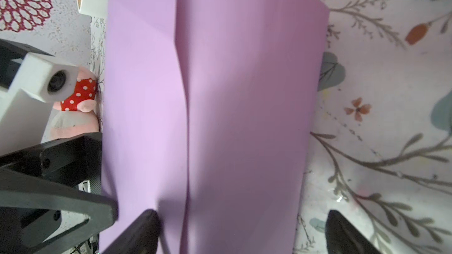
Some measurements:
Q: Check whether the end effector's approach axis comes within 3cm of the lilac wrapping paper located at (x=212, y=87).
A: No
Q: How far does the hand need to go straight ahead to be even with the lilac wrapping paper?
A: Roughly 0.5cm.
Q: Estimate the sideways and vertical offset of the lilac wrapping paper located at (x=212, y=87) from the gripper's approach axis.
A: Left: 1.1cm, then up: 6.0cm.
